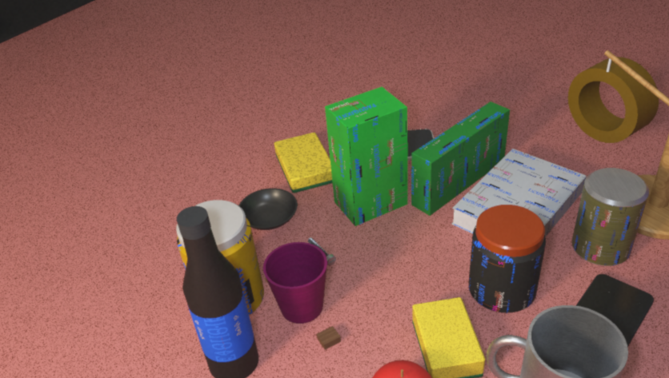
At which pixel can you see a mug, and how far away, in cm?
(566, 348), 69.3 cm

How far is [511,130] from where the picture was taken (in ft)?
3.554

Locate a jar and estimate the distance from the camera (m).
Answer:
(506, 258), 0.728 m

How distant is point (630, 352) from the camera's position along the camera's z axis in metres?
0.732

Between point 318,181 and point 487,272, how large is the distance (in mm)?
337

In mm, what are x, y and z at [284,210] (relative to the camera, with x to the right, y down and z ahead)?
(-75, 32, 961)

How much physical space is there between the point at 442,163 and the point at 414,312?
0.233 m

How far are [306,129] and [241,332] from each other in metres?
0.508

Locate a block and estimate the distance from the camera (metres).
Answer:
[328,337], 0.768 metres

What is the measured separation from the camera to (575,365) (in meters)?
0.703

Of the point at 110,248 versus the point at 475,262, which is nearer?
the point at 475,262

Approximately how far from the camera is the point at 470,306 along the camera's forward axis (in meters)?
0.801

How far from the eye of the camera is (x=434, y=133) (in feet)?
3.592

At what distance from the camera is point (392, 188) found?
0.922 metres

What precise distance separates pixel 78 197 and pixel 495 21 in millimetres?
927

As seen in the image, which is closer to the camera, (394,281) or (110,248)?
(394,281)

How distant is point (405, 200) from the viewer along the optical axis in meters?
0.949

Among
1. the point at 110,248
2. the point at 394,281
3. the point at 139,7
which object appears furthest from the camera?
the point at 139,7

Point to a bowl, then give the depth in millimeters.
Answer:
(269, 208), 969 millimeters

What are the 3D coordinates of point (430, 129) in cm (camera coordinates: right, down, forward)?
(16.2, -10.0, 109.0)

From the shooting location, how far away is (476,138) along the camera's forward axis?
928 mm
